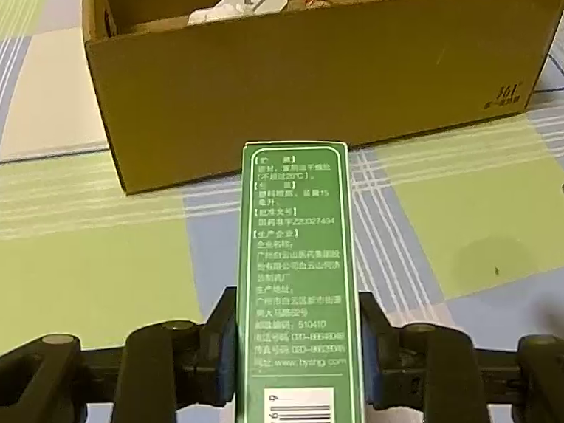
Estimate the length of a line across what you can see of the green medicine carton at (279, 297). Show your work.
True span ≈ 2.8 cm
Edge pixels: (237, 297), (356, 297)
Apparent span = 356 − 237 = 119 px
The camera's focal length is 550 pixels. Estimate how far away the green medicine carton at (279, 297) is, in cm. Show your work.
Distance = focal length × true span / apparent span = 550 × 2.8 / 119 = 12.9 cm
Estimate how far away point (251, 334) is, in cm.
12.3
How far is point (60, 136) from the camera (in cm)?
40.5
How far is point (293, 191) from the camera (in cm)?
14.6
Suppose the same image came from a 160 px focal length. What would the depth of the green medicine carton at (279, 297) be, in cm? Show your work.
Distance = focal length × true span / apparent span = 160 × 2.8 / 119 = 3.8 cm
